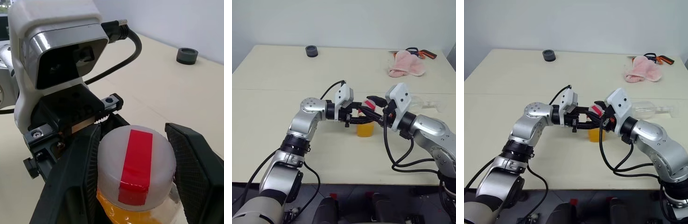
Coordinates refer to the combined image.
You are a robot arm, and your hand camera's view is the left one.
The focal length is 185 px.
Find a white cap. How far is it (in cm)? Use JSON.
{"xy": [136, 156], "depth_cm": 8.1}
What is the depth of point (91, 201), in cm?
6.4
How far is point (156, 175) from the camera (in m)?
0.075
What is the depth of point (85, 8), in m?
0.096
